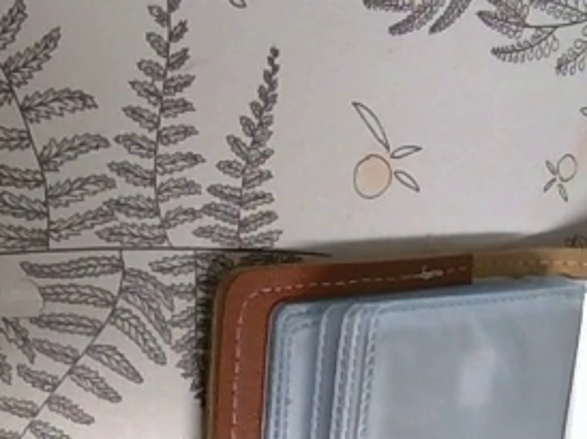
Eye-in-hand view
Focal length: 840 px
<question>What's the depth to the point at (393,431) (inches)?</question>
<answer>6.0 in</answer>
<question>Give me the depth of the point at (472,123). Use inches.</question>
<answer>6.6 in</answer>
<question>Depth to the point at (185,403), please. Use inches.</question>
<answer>5.4 in</answer>
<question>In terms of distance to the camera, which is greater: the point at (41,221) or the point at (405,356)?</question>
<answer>the point at (405,356)</answer>
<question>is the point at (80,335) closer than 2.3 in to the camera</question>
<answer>nope</answer>
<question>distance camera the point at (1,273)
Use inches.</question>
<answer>4.6 in</answer>
